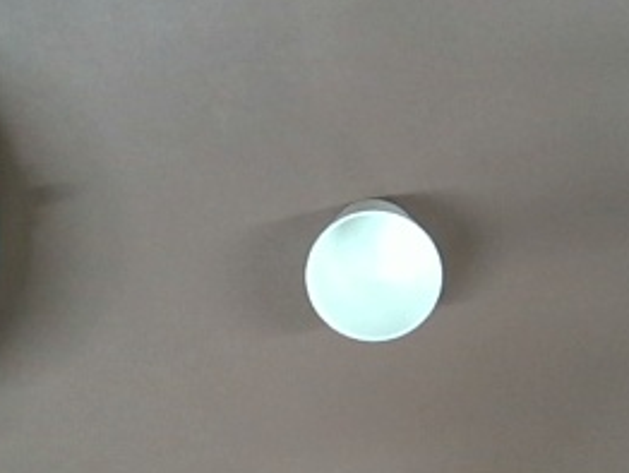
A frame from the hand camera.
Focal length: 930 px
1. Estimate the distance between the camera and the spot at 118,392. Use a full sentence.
In camera coordinates, the spot at 118,392 has a depth of 64.1 cm.
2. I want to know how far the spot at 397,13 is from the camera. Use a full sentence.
The spot at 397,13 lies at roughly 57.4 cm from the camera.
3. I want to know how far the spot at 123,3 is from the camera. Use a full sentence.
The camera is separated from the spot at 123,3 by 58.0 cm.
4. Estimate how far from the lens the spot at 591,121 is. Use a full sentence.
As far as I can tell, the spot at 591,121 is 58.3 cm from the camera.
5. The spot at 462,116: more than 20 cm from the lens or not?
Yep.
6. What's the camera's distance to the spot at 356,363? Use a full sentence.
The z-distance from the camera to the spot at 356,363 is 62.8 cm.
